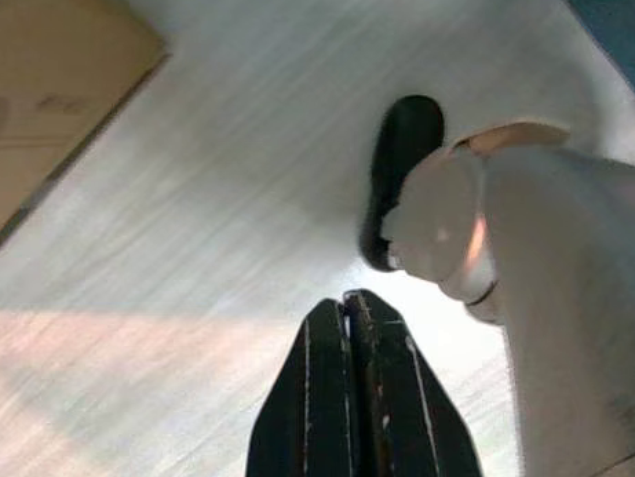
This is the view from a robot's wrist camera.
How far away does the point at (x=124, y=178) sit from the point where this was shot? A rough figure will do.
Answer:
The camera sees the point at (x=124, y=178) at a depth of 0.63 m.
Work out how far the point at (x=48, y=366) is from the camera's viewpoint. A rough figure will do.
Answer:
In camera coordinates, the point at (x=48, y=366) has a depth of 0.68 m.
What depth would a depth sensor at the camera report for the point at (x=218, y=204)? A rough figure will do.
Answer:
Seen from the camera, the point at (x=218, y=204) lies at a depth of 0.63 m.
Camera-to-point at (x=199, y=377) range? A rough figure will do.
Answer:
The z-distance from the camera to the point at (x=199, y=377) is 0.66 m.
